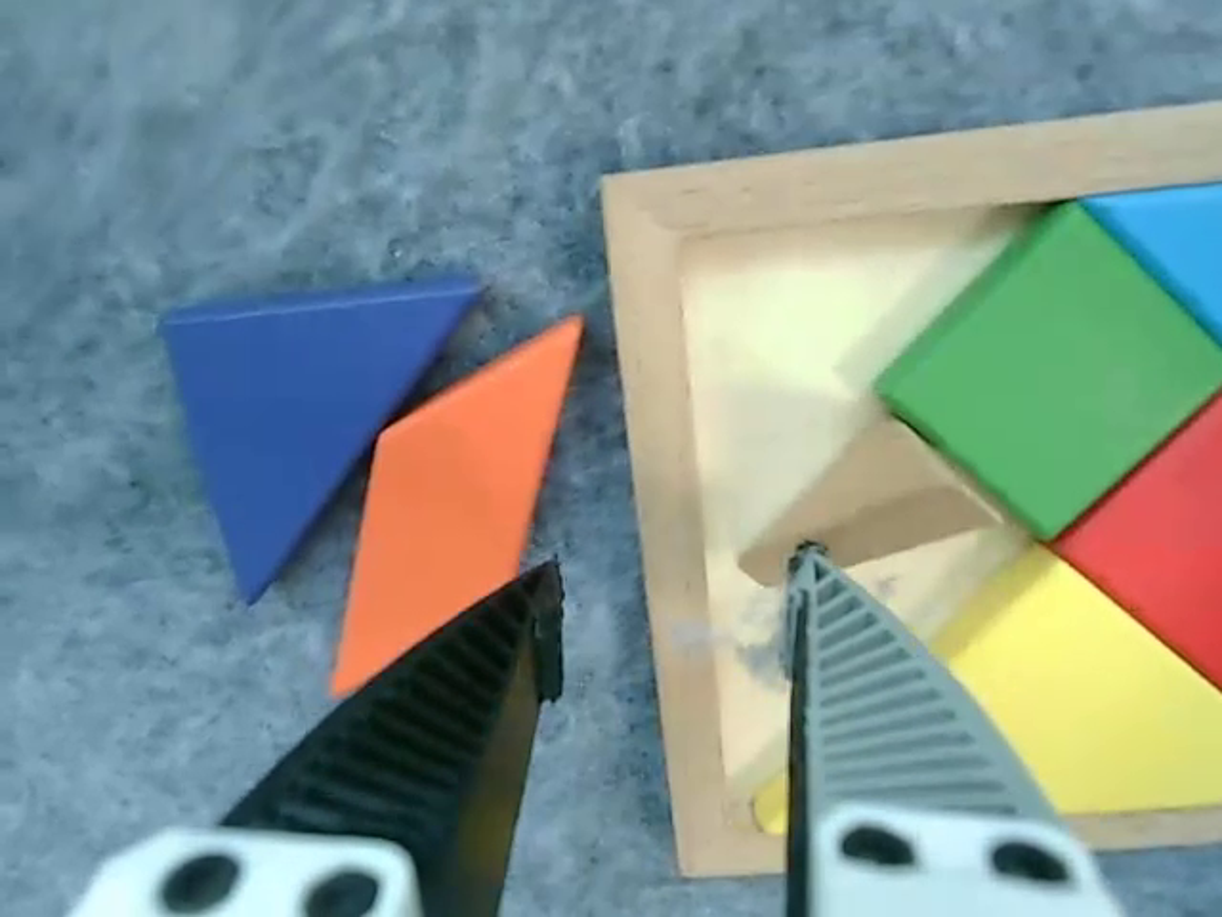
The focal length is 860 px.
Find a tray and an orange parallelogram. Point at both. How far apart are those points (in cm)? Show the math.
Tray: at (640, 383), depth ≈ 12.5 cm
Orange parallelogram: at (461, 505), depth ≈ 13.0 cm
Difference in the image plane ≈ 3.2 cm
Depth difference = 13.0 - 12.5 = 0.5 cm
Straight-line distance = √(difference in the image plane² + depth difference²) = √(3.2² + 0.5²) = 3.2 cm
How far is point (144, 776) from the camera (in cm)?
15.9
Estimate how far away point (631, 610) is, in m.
0.14
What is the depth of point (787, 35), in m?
0.12
